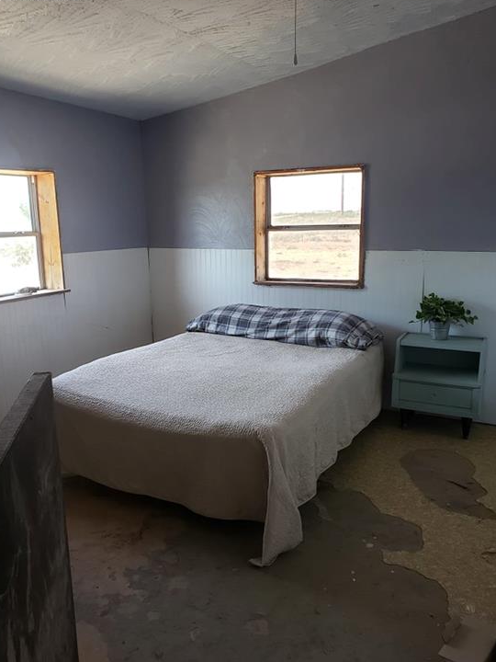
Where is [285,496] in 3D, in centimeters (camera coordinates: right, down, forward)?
(15, 68, 212)

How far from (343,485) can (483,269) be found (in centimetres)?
175

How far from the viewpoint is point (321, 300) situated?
13.2 ft

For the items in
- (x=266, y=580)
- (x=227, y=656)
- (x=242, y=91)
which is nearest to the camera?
(x=227, y=656)

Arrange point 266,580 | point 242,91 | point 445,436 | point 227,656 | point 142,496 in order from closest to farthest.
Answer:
point 227,656
point 266,580
point 142,496
point 445,436
point 242,91

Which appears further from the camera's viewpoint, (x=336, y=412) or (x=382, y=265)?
(x=382, y=265)

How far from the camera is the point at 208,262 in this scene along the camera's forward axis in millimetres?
4498

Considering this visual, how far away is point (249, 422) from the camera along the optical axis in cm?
221

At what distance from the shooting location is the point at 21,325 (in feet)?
11.9

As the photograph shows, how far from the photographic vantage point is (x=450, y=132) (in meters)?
3.37

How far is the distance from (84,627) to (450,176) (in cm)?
326

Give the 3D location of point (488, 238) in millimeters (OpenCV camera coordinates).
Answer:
(1593, -612, 3361)

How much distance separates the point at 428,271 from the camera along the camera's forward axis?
11.8 ft

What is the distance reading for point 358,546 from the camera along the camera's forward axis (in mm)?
2268

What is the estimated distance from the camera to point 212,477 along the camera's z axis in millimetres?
2239

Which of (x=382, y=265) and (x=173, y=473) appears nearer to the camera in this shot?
(x=173, y=473)

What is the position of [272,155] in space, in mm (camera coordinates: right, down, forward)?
(192, -1380, 4012)

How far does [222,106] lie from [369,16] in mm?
1496

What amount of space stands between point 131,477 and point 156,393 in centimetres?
42

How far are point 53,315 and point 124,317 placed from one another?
0.79 meters

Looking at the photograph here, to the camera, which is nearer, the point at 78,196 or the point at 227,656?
the point at 227,656

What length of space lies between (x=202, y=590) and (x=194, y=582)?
61 millimetres

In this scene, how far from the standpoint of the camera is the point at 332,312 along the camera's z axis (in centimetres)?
377
